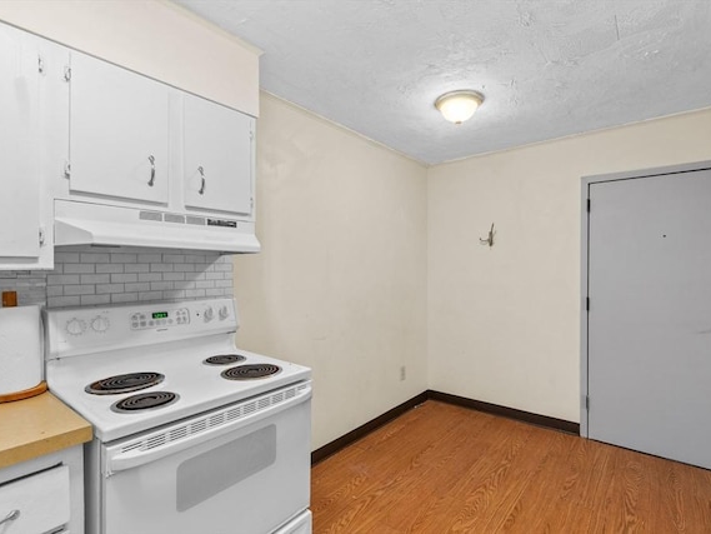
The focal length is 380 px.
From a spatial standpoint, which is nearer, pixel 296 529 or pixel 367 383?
pixel 296 529

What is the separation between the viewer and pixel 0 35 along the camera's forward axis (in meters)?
1.19

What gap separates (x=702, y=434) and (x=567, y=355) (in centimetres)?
91

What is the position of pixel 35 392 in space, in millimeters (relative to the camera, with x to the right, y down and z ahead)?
(-1102, 431, 1342)

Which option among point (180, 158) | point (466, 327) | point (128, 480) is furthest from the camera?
point (466, 327)

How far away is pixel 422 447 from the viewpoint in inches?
111

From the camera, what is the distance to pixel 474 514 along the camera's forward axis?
205cm

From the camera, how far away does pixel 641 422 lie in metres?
2.68

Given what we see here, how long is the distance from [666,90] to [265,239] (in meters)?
2.53

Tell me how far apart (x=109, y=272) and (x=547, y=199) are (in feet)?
10.0

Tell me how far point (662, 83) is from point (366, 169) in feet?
6.30

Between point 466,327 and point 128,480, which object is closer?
point 128,480

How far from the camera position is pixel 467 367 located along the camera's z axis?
3.55 meters

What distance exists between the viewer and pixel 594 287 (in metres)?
2.88

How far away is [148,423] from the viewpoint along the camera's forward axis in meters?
1.12

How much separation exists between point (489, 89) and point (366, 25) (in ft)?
3.04

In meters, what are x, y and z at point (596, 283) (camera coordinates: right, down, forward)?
(1.86, 0.13, 2.87)

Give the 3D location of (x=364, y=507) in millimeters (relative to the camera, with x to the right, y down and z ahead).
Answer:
(52, 1342, 2121)

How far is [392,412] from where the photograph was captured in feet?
10.9

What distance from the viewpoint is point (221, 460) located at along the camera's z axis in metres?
1.32

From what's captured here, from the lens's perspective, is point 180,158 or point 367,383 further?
point 367,383

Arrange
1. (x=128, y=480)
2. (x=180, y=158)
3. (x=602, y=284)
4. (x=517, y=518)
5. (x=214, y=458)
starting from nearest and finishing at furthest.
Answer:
(x=128, y=480) → (x=214, y=458) → (x=180, y=158) → (x=517, y=518) → (x=602, y=284)

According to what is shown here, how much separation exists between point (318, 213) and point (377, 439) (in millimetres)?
1786
